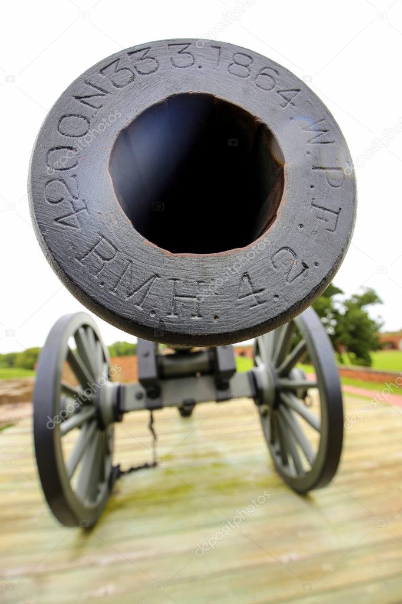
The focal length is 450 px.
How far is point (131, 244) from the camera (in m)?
0.242
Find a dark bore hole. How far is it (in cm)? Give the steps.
Pixel: (198, 175)
Edge pixels: (111, 152), (280, 197)
Apparent span = sqrt((280 - 111)^2 + (197 - 152)^2) = 175 px
Real span: about 11.5 cm
Distance = focal length * real span / apparent span = 450 * 11.5 / 175 = 29.6 cm
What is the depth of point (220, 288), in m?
0.240
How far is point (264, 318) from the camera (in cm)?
23.7
